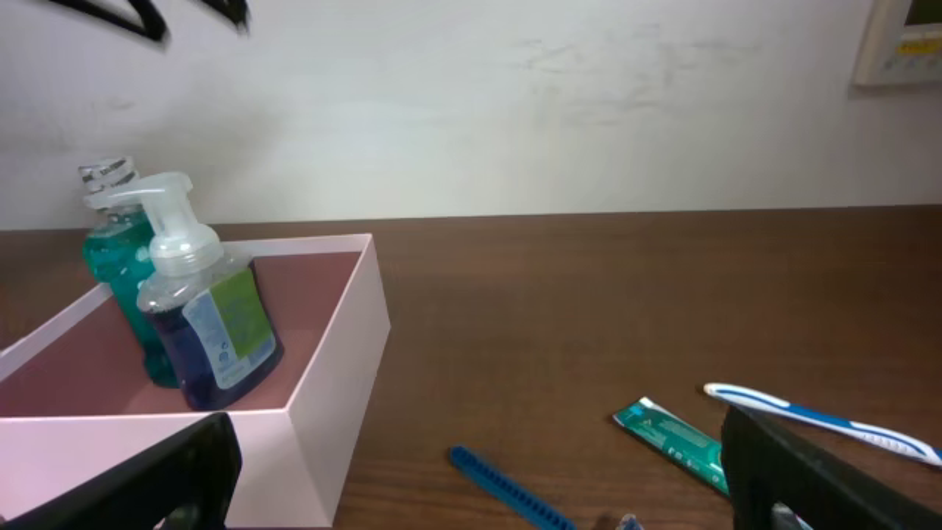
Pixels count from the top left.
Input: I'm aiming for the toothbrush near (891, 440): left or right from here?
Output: right
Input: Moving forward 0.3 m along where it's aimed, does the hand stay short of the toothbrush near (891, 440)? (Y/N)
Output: N
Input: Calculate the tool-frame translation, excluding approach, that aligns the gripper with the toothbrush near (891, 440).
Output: 0.246 m right / 0.137 m down
